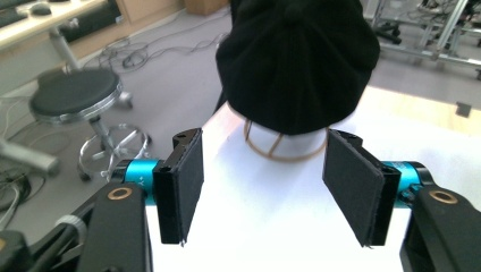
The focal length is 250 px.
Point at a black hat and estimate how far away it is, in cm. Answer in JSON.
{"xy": [297, 53], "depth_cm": 27.4}
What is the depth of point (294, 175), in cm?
39.5
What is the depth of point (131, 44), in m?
2.294
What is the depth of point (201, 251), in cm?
32.1
